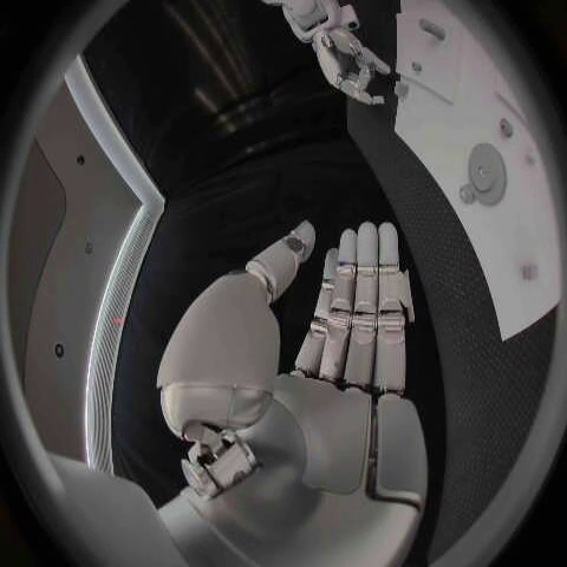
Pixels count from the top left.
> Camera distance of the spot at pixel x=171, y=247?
Approximately 40.2 inches.
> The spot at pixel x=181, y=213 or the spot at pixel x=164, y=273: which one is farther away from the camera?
I'd go with the spot at pixel x=181, y=213.
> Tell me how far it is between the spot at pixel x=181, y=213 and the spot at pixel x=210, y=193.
Close to 12.2 inches.
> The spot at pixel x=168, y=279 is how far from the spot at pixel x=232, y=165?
~34.2 inches
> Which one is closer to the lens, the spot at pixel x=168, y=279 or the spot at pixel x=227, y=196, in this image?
I'd say the spot at pixel x=168, y=279.
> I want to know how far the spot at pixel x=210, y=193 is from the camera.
Looks like 44.6 inches.
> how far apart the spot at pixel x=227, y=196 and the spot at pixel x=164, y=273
approx 24.6 inches
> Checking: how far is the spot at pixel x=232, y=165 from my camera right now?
The spot at pixel x=232, y=165 sits about 45.7 inches away.
